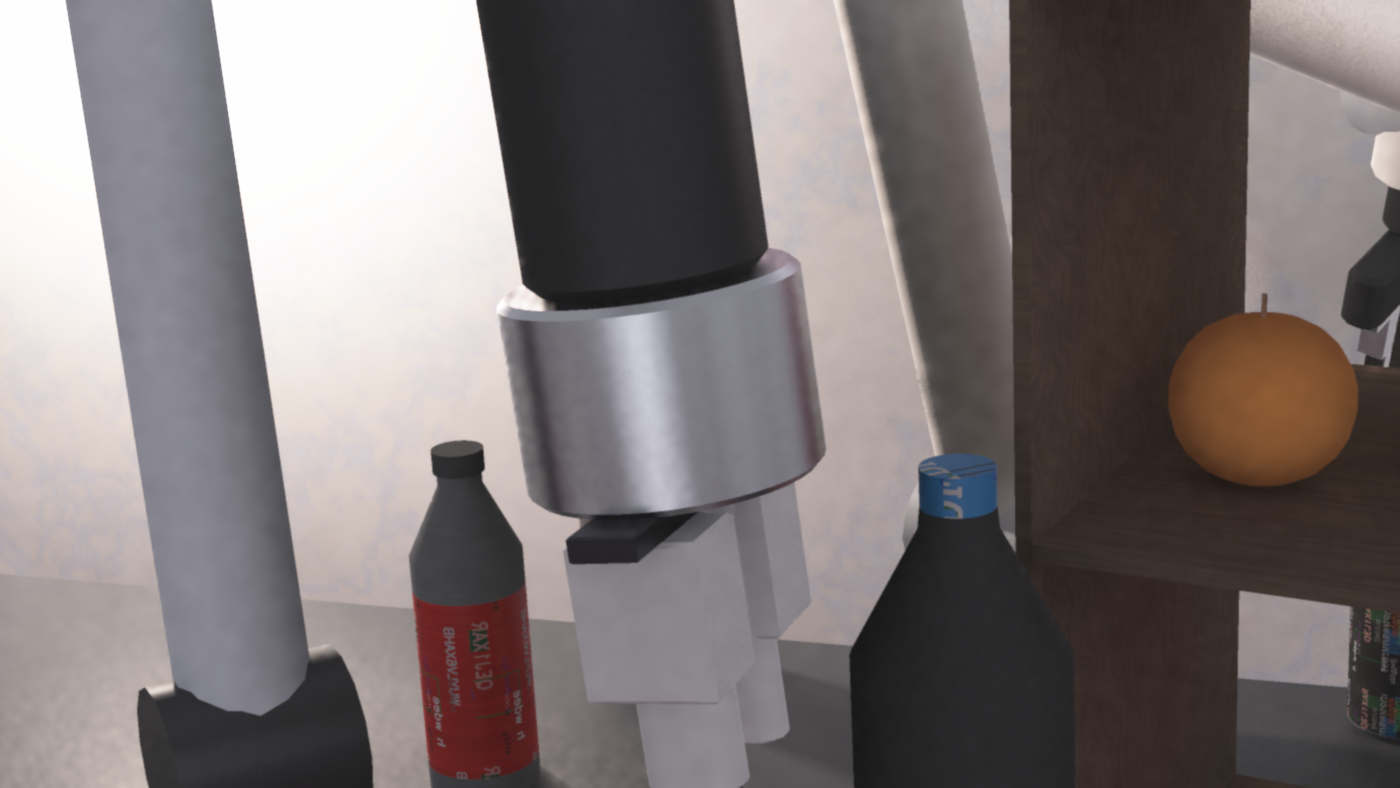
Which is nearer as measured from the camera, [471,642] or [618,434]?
[618,434]

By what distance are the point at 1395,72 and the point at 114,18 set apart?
31.21 inches

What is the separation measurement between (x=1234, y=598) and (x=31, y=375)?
1.197m

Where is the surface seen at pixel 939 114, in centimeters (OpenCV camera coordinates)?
(12.7, -14.8, 116.8)

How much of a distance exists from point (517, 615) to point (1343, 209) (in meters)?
0.697

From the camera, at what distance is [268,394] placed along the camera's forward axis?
3.041 feet

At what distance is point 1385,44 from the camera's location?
1.310 metres

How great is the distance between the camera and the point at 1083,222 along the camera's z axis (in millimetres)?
938

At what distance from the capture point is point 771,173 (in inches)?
67.33

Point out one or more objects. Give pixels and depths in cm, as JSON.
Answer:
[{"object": "bottle", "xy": [473, 632], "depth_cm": 124.7}]

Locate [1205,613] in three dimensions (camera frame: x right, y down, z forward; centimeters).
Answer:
(26.6, 11.5, 116.1)

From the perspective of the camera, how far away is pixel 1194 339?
974mm

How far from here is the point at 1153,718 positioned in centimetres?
109.8

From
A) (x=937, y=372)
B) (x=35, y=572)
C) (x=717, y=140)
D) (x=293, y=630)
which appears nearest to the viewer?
(x=717, y=140)

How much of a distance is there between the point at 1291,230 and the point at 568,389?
1.223 m

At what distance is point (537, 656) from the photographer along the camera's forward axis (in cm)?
147.6

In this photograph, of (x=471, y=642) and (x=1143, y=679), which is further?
(x=471, y=642)

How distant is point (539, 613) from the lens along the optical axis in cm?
189.3
